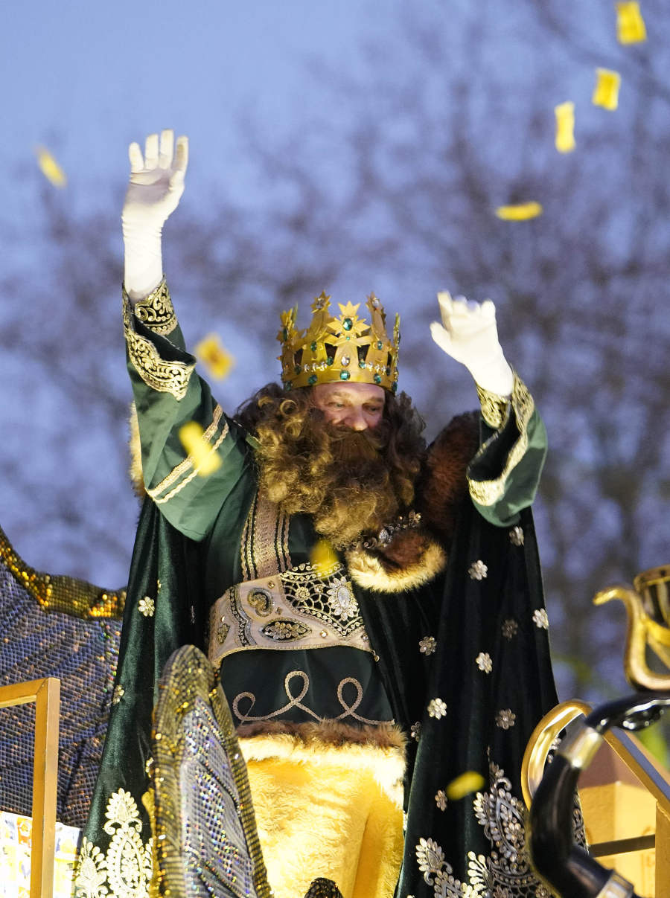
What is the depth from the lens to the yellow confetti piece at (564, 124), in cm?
1317.2
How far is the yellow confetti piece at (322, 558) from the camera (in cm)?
613.7
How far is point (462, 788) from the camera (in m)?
5.781
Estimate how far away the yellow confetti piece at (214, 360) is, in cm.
1256.2
